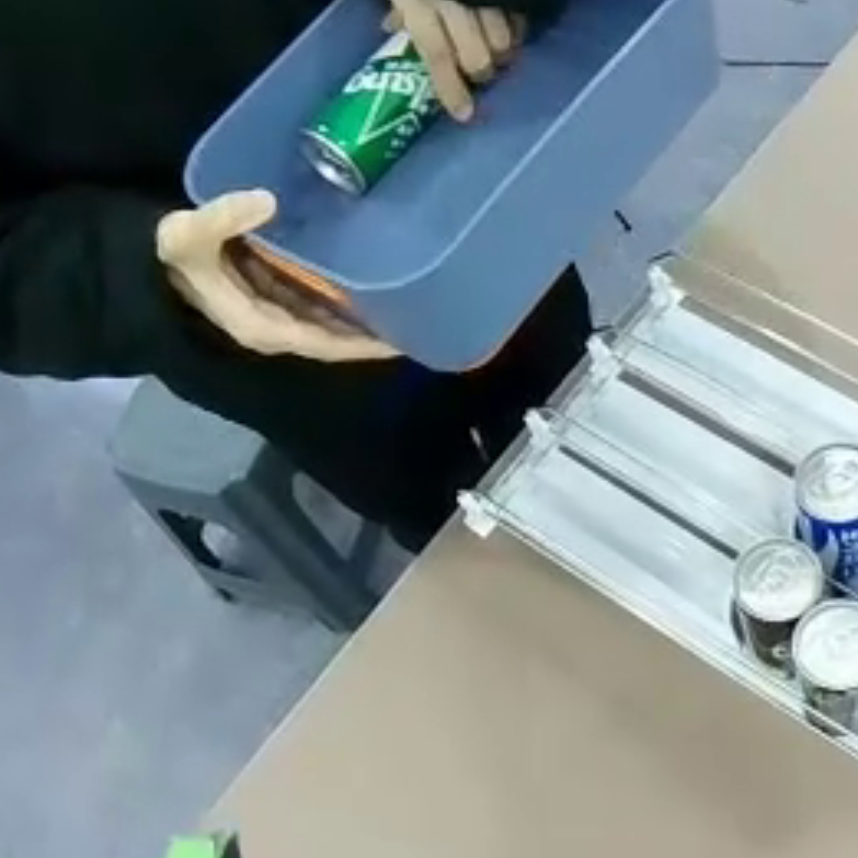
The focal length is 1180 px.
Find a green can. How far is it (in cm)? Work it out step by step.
Location: (369, 126)
Opposite edges: (322, 176), (423, 64)
Size in the image = √((423 − 322)² + (176 − 64)²) = 151 px
Physical size ≈ 8.8 cm
Distance = focal length × physical size ÷ size in the image = 1180 × 8.8 ÷ 151 = 68.8 cm
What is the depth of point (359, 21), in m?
0.66
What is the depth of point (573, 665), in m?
0.80
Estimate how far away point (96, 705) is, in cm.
189.5
